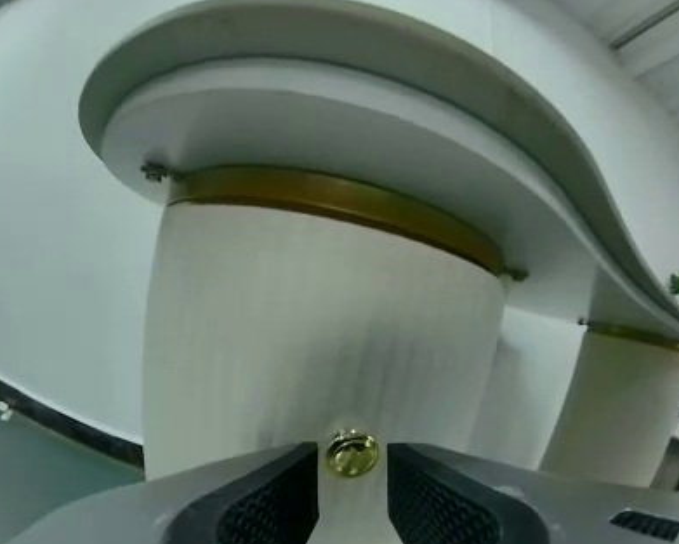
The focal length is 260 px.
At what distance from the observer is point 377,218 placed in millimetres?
139

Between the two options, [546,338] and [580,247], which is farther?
[546,338]

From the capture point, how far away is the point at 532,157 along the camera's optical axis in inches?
3.94

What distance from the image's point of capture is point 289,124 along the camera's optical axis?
0.349 ft

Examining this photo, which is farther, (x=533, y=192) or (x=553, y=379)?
(x=553, y=379)

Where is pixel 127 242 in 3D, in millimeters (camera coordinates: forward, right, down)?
(635, -592, -101)

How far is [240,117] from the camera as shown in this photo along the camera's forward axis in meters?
0.106

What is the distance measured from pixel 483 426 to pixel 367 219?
0.927 metres

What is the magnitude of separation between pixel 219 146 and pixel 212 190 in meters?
0.028

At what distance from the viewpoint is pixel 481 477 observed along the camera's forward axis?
5.8 cm

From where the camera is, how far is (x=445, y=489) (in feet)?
0.191

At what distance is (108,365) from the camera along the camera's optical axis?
60.7 cm

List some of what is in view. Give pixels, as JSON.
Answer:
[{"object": "small brass knob", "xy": [351, 454]}]

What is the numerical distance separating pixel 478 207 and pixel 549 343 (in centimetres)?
91.8

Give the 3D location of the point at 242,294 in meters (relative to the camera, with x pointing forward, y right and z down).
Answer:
(0.126, -0.048, 0.010)

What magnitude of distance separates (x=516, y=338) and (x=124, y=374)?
122.1 centimetres

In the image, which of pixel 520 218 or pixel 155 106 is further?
pixel 520 218

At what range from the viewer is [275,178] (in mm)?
142
